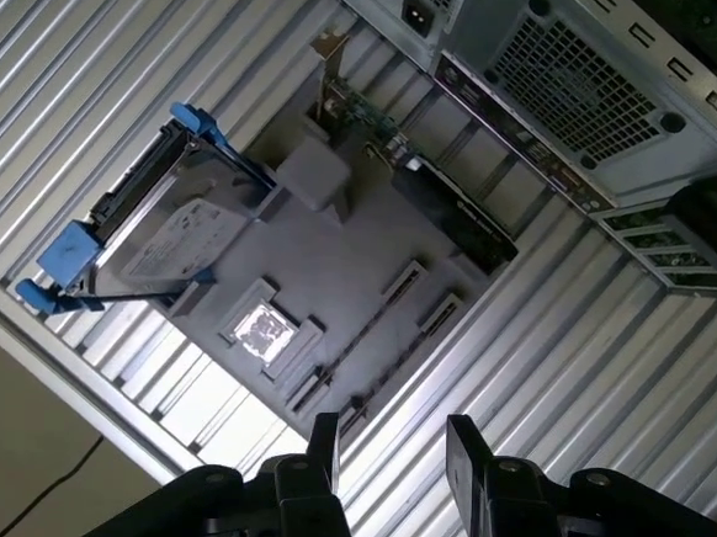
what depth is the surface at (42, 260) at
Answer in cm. 22.1
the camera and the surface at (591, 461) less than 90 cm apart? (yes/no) Yes.
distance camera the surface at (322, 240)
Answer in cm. 37.0
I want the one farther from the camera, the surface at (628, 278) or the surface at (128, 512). surface at (628, 278)
